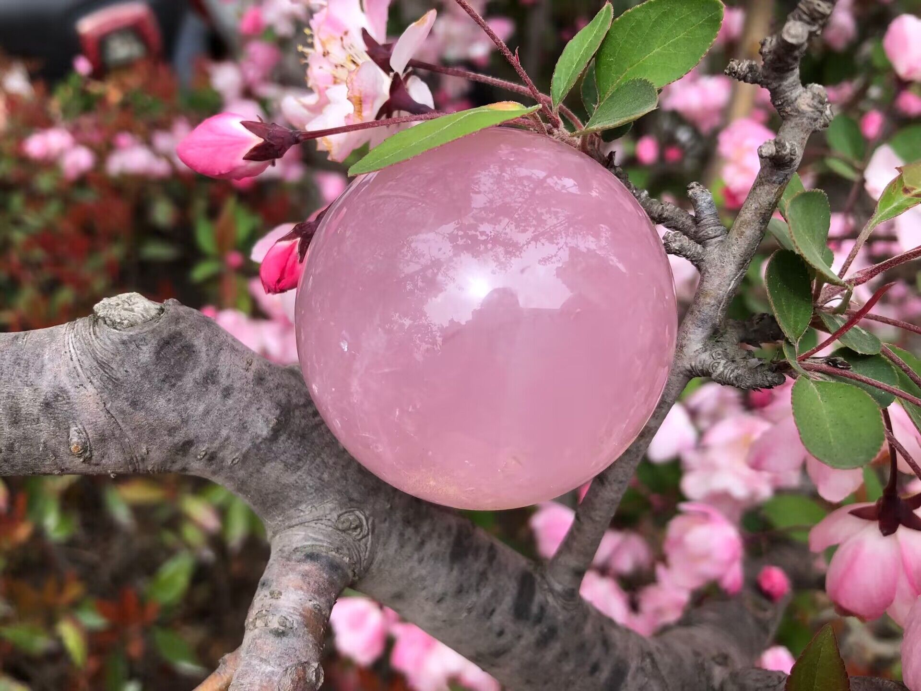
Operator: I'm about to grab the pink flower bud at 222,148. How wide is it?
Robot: 0.011m
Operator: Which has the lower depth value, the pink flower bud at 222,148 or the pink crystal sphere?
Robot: the pink crystal sphere
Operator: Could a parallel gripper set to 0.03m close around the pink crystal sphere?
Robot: no
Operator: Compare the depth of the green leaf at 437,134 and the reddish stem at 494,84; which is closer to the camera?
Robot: the green leaf
